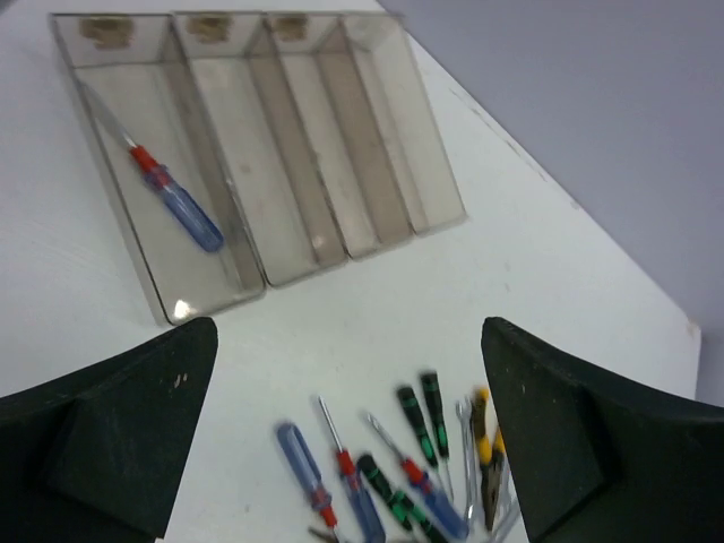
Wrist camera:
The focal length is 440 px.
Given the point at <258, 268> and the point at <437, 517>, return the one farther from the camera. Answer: the point at <437, 517>
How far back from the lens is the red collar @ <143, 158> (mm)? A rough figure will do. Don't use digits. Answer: three hundred fifty-eight millimetres
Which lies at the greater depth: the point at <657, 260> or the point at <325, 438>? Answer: the point at <657, 260>
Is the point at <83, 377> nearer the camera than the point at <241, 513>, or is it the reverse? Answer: the point at <83, 377>
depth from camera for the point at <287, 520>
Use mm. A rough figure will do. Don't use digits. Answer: three hundred eighty-eight millimetres
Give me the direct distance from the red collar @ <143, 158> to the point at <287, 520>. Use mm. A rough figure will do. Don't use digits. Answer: three hundred thirty-four millimetres
